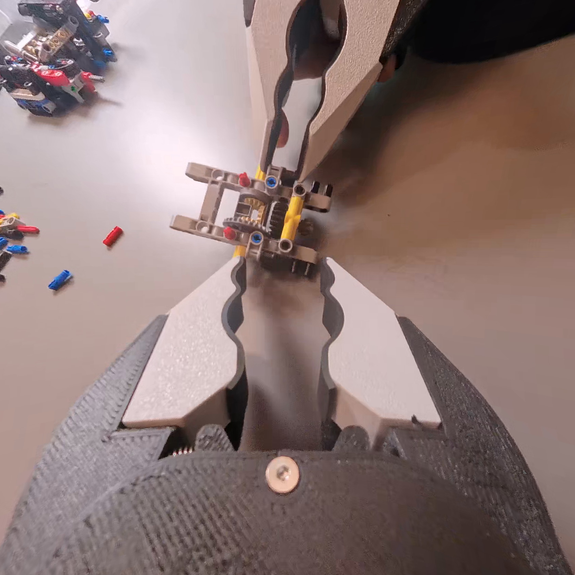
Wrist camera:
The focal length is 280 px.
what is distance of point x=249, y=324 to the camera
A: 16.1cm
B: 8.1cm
A

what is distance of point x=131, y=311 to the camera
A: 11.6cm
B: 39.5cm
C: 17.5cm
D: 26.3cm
C

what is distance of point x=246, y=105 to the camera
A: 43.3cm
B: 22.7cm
B

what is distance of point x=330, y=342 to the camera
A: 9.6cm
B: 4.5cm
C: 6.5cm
A

